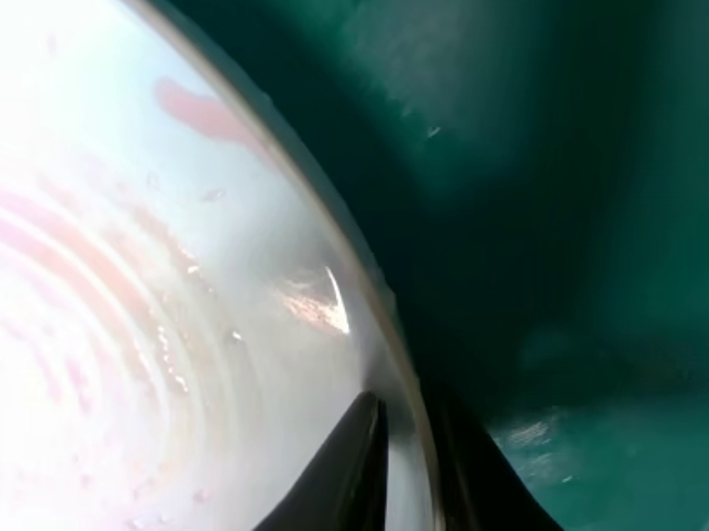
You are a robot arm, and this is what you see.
**Give the along-axis distance from the fingertip plane to the white plate at (63, 288). Give it in inches.**
0.5

**In the wrist camera image, does the gripper need to move up or down to point straight at the white plate at (63, 288)?**
up

**Need the left-right offset of the white plate at (63, 288) wrt the fingertips. Give it in inches.**
2.4 to the left

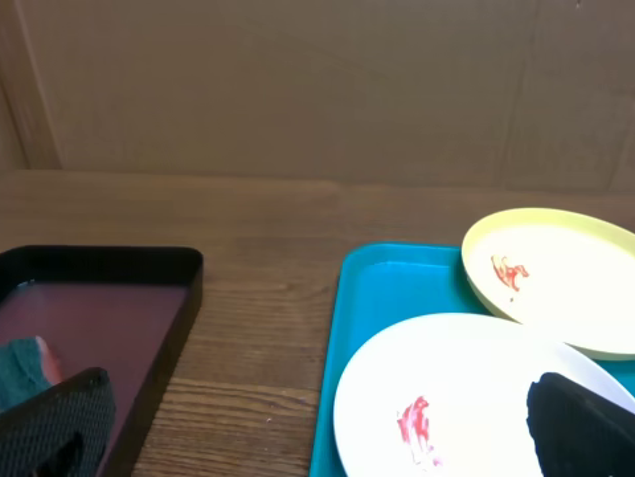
**Give the along-axis distance from the fingertip plane to the white plate at (467, 371). Give it in inches.**
6.5

**Need the left-right offset of the white plate at (467, 371) wrt the fingertips. Give it in inches.**
4.1 to the right

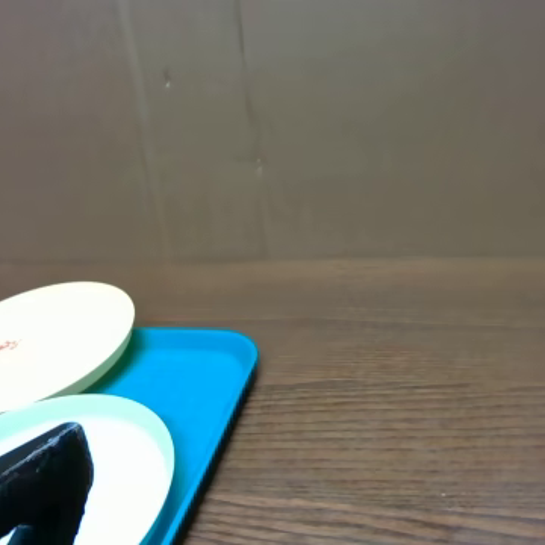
**Give the along-axis distance from the fingertip plane to the pale blue plate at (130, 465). Give it in inches.**
6.8

**Need the left-right offset of the pale blue plate wrt the fingertips. Give it in inches.**
5.2 to the left

